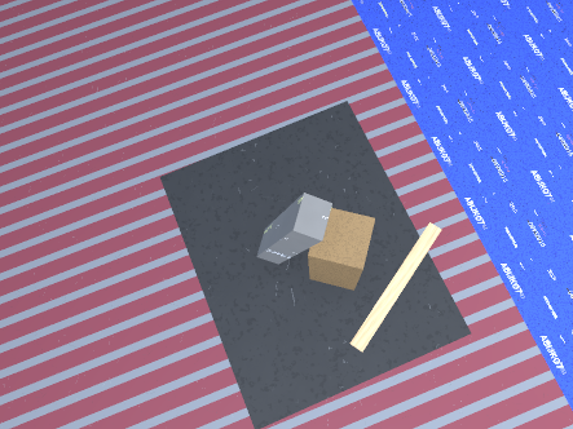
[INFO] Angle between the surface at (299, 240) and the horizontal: 90 degrees
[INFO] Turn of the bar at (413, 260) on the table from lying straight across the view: 55 degrees
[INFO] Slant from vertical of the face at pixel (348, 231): 90 degrees
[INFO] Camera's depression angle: 70 degrees
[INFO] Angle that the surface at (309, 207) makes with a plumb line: 70 degrees
